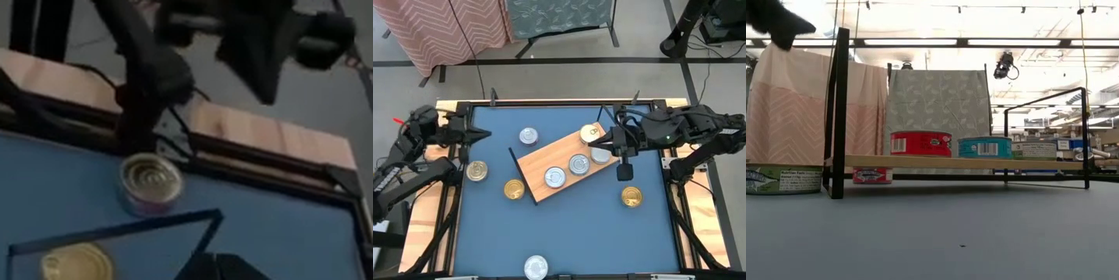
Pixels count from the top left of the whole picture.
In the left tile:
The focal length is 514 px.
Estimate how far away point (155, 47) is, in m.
0.656
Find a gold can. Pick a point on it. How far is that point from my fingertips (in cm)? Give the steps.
Where the fingertips would meet: at (220, 276), depth ≈ 10.9 cm
Gold can: at (75, 276), depth ≈ 56.9 cm
Ahead = object depth − fingertip depth = 56.9 − 10.9 = 46.0 cm
Right of the fingertips ≈ -11.5 cm
Down from the fingertips ≈ 7.8 cm
Distance = √(ahead² + right² + down²) = √(46.0² + (-11.5)² + 7.8²) = 48.1 cm
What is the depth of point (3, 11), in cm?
238.5
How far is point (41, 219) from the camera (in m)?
0.635
